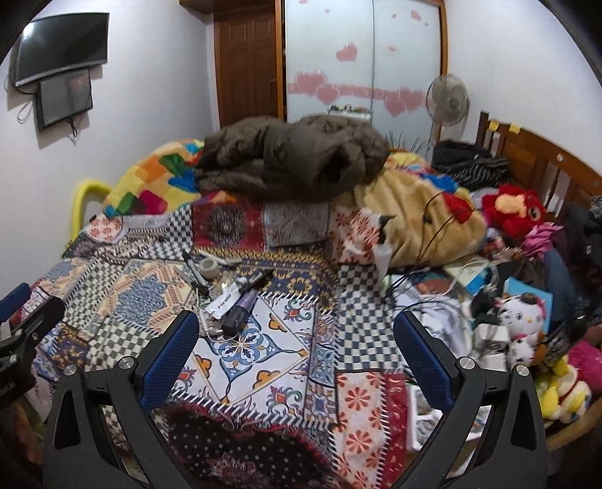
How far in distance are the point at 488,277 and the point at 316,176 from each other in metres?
0.598

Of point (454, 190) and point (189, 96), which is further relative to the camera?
point (189, 96)

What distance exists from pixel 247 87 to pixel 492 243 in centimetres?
279.7

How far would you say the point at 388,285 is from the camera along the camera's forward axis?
0.513m

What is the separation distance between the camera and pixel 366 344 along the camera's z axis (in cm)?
38.3

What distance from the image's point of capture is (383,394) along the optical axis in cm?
30.0

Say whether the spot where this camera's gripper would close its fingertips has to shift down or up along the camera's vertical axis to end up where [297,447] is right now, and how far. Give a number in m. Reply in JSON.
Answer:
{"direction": "down", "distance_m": 0.209}

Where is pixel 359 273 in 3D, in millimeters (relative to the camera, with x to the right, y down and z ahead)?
(134, 50, 462)

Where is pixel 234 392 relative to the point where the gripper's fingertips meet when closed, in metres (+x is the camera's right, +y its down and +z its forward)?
(-0.079, 0.152, 0.127)

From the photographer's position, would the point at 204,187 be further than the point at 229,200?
Yes

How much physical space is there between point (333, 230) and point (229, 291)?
260 mm

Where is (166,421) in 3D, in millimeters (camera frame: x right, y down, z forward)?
(-194, 264, 239)

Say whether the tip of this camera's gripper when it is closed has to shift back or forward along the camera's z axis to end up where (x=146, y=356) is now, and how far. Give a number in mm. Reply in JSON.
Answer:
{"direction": "back", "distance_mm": 57}

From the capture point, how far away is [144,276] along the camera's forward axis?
424 millimetres

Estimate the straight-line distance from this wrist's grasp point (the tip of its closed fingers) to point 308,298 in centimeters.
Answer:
25.7

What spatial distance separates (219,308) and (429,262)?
518 mm

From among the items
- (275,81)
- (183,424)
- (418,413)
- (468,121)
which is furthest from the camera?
(275,81)

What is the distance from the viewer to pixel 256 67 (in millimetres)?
2051

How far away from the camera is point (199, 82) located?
6.554 ft

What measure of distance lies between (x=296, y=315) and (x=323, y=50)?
84.37 inches

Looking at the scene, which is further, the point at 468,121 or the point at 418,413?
the point at 468,121

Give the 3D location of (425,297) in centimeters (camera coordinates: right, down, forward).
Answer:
(30.6, 11.4, 47.1)

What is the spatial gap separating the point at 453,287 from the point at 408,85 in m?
2.009

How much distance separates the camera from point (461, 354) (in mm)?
334

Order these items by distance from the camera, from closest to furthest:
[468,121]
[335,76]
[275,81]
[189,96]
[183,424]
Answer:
[183,424] → [468,121] → [335,76] → [189,96] → [275,81]

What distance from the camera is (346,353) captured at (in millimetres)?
362

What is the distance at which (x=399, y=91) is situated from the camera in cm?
159.3
